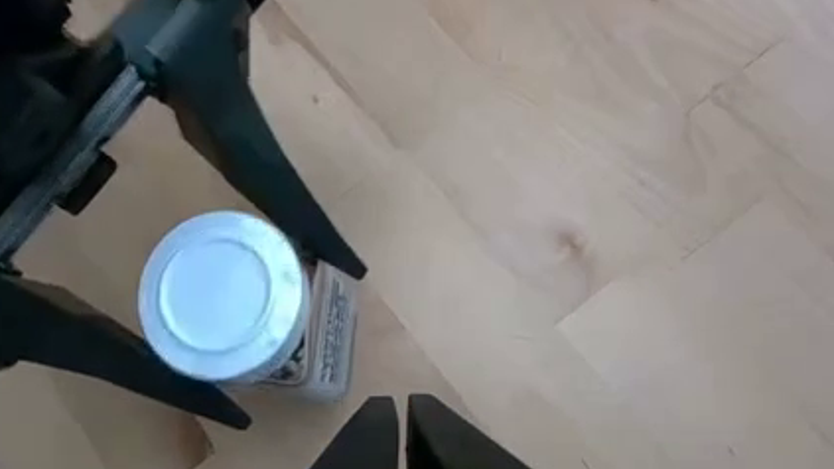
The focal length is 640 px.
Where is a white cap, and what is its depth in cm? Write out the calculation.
Position in the image: (225, 288)
Edges: (139, 296), (310, 296)
Size in the image = 310 − 139 = 171 px
True size ≈ 4.7 cm
Distance from the camera = focal length × true size ÷ size in the image = 640 × 4.7 ÷ 171 = 17.6 cm
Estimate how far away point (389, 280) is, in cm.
26.5
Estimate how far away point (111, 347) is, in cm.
16.8
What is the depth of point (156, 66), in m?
0.161
